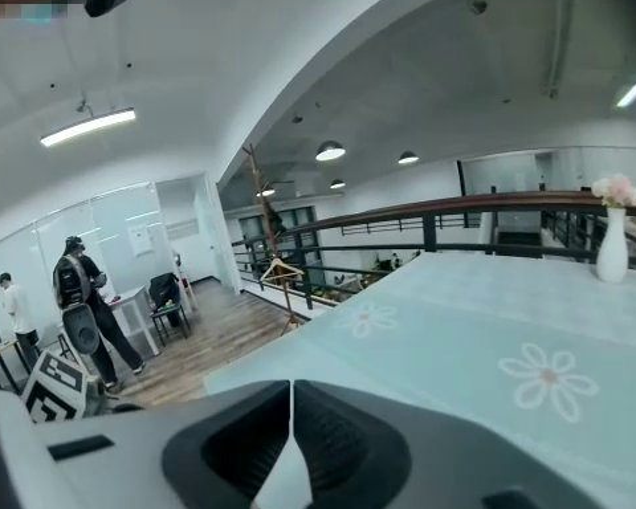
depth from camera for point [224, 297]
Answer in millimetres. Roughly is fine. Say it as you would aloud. three thousand four hundred eighty-five millimetres
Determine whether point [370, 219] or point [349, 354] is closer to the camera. point [349, 354]
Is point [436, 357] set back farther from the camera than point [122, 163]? no
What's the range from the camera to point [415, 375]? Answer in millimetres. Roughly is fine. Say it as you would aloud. two hundred fifty-three millimetres
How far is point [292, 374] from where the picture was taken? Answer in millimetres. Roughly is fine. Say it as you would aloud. three hundred one millimetres
